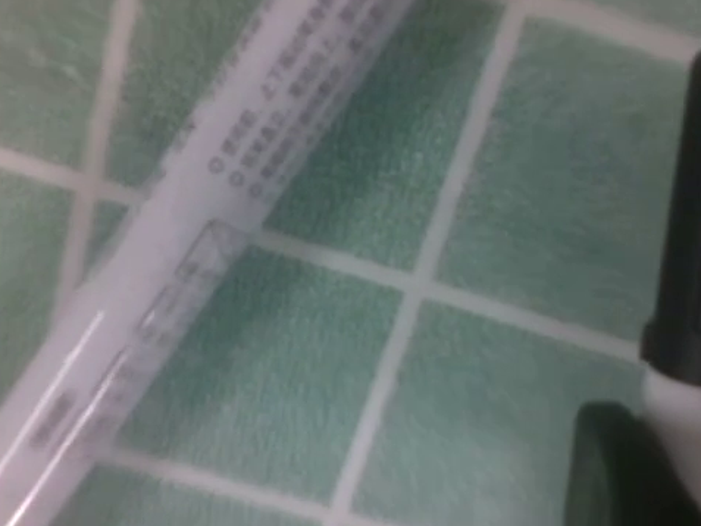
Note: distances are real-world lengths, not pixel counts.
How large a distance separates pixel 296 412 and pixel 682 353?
68 mm

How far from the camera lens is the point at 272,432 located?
153mm

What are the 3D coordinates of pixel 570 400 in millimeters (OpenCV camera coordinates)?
(38, 24, 152)

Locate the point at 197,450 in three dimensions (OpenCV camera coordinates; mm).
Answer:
(-26, 33, 152)

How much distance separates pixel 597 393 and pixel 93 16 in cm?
10.2

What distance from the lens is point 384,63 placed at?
13.7 cm

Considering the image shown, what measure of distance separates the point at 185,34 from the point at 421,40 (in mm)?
36

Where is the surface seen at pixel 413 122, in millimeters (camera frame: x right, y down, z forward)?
(10, -22, 141)

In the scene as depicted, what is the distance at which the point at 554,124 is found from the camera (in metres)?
0.14

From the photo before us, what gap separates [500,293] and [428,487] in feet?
0.12

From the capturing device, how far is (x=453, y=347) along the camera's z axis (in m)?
0.15

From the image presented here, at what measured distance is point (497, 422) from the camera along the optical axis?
0.15m

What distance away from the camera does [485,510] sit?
15.6 centimetres

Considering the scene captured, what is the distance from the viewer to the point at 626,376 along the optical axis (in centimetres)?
15.0

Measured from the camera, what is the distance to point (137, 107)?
0.459ft

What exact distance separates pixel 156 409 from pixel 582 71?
0.289 feet

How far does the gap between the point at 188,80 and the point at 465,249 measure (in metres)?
0.05

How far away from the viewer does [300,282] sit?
14.7cm
